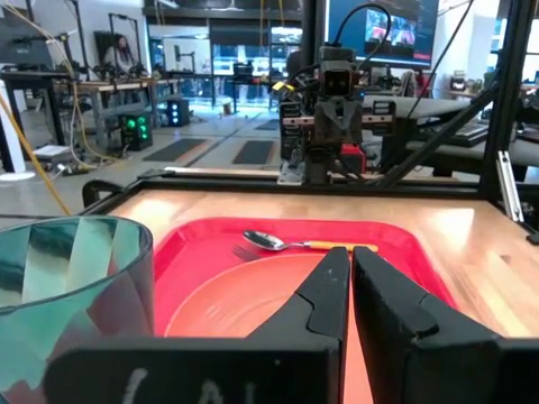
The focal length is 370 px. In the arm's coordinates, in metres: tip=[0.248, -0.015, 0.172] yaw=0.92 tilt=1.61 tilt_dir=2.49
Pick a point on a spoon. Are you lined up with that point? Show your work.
Spoon: pixel (277, 244)
Going straight down, the gripper lands: below the picture
Gap right in the picture ≈ -0.066 m
Gap up in the picture ≈ 0.389 m
Picture right, in the arm's axes = (cos(yaw), sin(yaw)) = (cos(0.92), sin(0.92)) = (0.606, 0.796)
Picture up, in the arm's axes = (-sin(yaw), cos(yaw)) = (-0.796, 0.606)
Move = gap right × picture right + gap up × picture up = -0.066 × (0.606, 0.796) + 0.389 × (-0.796, 0.606) = (-0.350, 0.183) m
Target = tip + move = (0.248, -0.015) + (-0.350, 0.183) = (-0.102, 0.168) m
Distance to move = √((-0.350)² + 0.183²) = 0.395 m
Lined up (within 0.02 m)? 0.395 ≥ 0.02, so no
